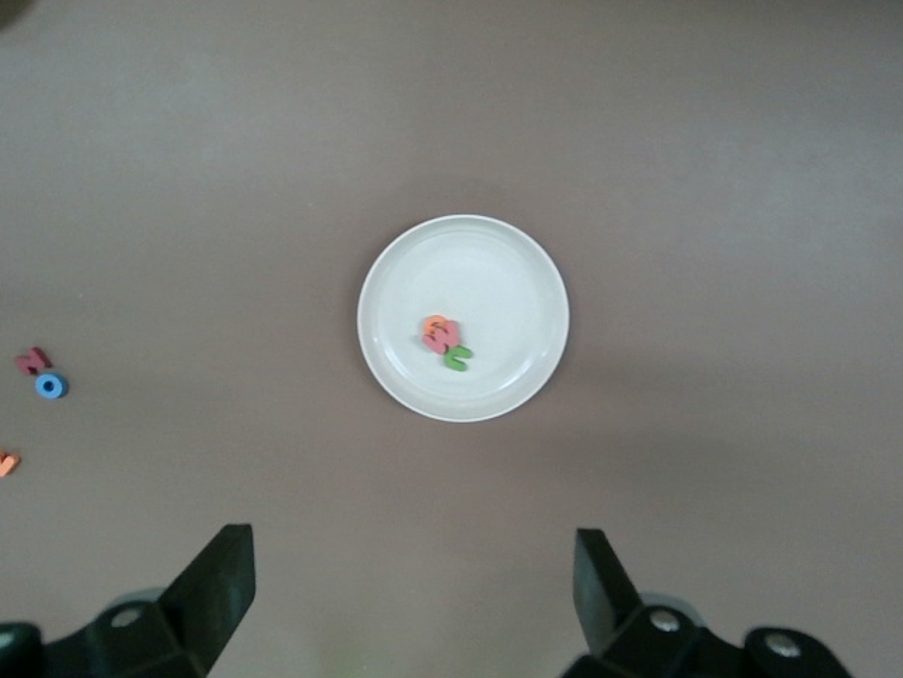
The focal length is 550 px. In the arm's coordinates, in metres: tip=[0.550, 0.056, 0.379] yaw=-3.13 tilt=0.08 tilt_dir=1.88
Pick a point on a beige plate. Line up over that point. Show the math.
Beige plate: pixel (495, 270)
Going straight down, the gripper lands at: (430, 329)
Error right in the picture ≈ 0.063 m
Error up in the picture ≈ 0.056 m
Picture right, in the arm's axes = (cos(yaw), sin(yaw)) = (cos(-3.13), sin(-3.13)) = (-1.000, -0.012)
Picture up, in the arm's axes = (-sin(yaw), cos(yaw)) = (0.012, -1.000)
Move = error right * picture right + error up * picture up = 0.063 * (-1.000, -0.012) + 0.056 * (0.012, -1.000) = (-0.062, -0.057) m
Target = tip + move = (0.550, 0.056) + (-0.062, -0.057) = (0.488, -0.001) m
Distance to move = sqrt((-0.062)^2 + (-0.057)^2) = 0.084 m
Lined up before moving (within 0.02 m)? 0.084 >= 0.02, so no
